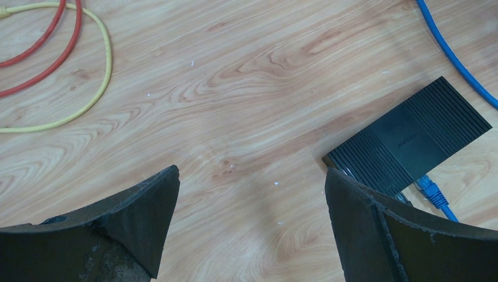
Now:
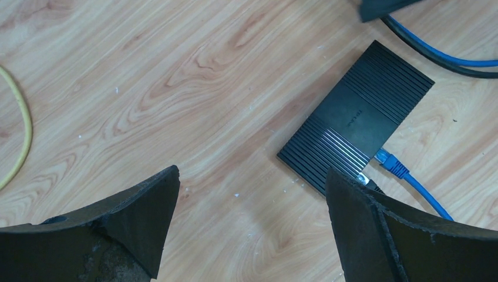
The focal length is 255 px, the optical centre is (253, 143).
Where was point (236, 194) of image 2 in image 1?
[276, 183]
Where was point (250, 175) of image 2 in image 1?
[293, 169]
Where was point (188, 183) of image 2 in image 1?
[234, 160]
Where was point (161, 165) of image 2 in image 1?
[213, 138]
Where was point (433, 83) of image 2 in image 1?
[490, 128]
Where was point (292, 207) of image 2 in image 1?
[325, 208]
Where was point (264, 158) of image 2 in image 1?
[310, 156]
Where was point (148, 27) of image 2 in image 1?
[235, 18]
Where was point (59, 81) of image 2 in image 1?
[144, 44]
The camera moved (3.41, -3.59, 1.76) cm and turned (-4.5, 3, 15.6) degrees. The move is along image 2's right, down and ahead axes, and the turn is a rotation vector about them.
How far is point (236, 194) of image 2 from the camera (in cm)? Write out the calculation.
Same point in image 1: (276, 183)
Lens distortion: small
With the camera's turn undone = (276, 183) rotated by (4.5, -3, -15.6) degrees = (270, 157)
Disparity in y = 157 - 194 = -37 px
Pixels from centre = 157 - 143 = 14 px
Depth = (focal length × move down - pixels from centre × move ahead) / disparity = (255 × (-3.59) - 14 × 1.76) / (-37) = (-915.45 - 24.64) / (-37) = -940.09 / (-37) = 25.4 cm
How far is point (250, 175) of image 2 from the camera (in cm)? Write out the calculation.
Same point in image 1: (293, 169)
Lens distortion: small
With the camera's turn undone = (293, 169) rotated by (4.5, -3, -15.6) degrees = (282, 139)
Disparity in y = 139 - 175 = -36 px
Pixels from centre = 139 - 143 = -4 px
Depth = (focal length × move down - pixels from centre × move ahead) / disparity = (255 × (-3.59) - (-4) × 1.76) / (-36) = (-915.45 - (-7.04)) / (-36) = -908.41 / (-36) = 25.2 cm
